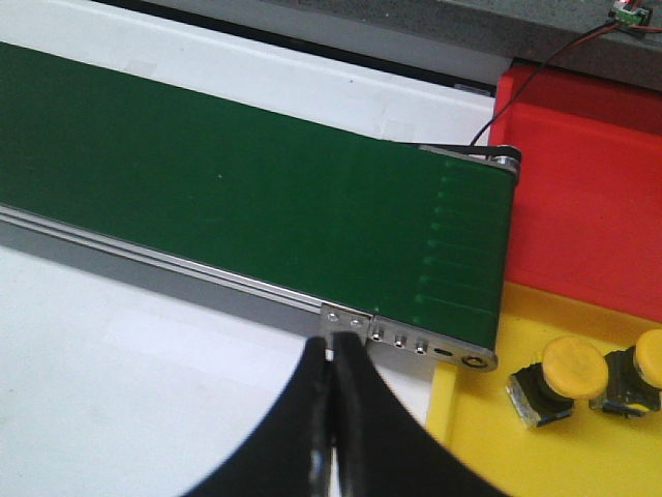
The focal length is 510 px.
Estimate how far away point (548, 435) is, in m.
0.35
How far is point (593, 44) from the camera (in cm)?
45.4
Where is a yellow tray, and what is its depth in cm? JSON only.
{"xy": [592, 452], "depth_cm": 34.8}
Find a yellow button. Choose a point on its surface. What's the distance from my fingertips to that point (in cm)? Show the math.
Where the fingertips would meet: pixel (340, 376), depth ≈ 11.7 cm
Yellow button: pixel (575, 372), depth ≈ 30.3 cm
Ahead = object depth − fingertip depth = 30.3 − 11.7 = 18.6 cm
Right of the fingertips ≈ 14.3 cm
Down from the fingertips ≈ 4.8 cm
Total distance = √(ahead² + right² + down²) = √(18.6² + 14.3² + 4.8²) = 23.9 cm
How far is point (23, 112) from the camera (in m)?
0.40
